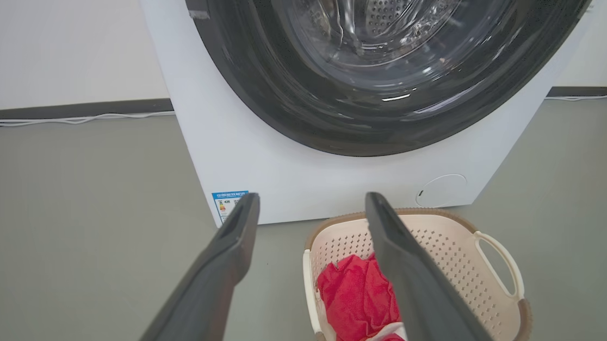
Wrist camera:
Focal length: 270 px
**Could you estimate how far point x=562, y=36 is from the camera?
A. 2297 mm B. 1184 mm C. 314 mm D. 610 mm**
C. 314 mm

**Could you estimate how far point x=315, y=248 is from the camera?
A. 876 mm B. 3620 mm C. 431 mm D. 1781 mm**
C. 431 mm

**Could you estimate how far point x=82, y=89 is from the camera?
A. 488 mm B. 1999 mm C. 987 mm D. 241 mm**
C. 987 mm

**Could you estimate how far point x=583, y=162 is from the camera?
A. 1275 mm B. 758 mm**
B. 758 mm

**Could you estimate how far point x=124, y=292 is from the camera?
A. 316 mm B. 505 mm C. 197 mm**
B. 505 mm

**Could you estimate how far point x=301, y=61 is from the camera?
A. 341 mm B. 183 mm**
A. 341 mm

